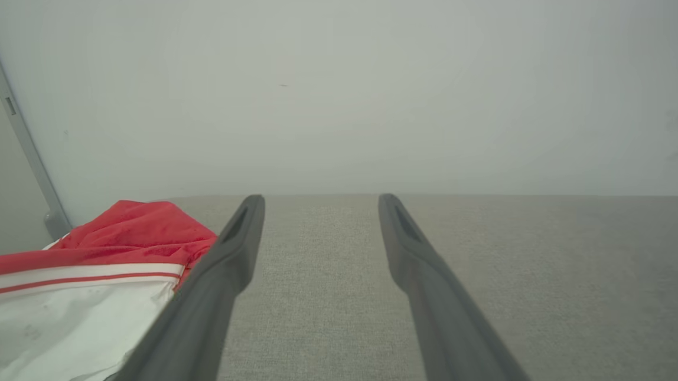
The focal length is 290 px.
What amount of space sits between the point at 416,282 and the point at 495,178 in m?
0.675

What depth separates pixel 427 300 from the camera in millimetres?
68

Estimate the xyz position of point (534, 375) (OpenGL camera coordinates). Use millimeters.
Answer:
(146, -140, -215)

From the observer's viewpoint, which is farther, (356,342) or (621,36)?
(621,36)

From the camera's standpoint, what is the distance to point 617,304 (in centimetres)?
27.0

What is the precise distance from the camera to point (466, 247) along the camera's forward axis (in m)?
0.347

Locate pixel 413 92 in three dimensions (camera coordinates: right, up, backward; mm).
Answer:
(148, 197, -577)

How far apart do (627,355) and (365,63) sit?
0.535m

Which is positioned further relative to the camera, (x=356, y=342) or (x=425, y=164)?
(x=425, y=164)

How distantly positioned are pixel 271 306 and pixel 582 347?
0.267 metres

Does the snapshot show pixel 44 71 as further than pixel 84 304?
Yes

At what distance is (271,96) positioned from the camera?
0.584 meters

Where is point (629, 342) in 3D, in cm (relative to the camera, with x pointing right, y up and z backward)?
(24.4, -12.8, -23.5)

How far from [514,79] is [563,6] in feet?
0.479

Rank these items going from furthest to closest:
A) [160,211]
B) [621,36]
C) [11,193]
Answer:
[11,193], [621,36], [160,211]

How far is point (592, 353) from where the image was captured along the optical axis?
228 mm

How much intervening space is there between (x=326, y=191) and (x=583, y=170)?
58.5 cm

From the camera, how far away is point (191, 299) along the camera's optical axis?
6.5 centimetres

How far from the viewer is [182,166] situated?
2.155ft

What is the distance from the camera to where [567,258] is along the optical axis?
1.080 feet

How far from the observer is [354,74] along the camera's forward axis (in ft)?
1.848

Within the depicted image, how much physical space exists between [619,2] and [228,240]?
0.779 meters

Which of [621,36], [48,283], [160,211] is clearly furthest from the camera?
[621,36]
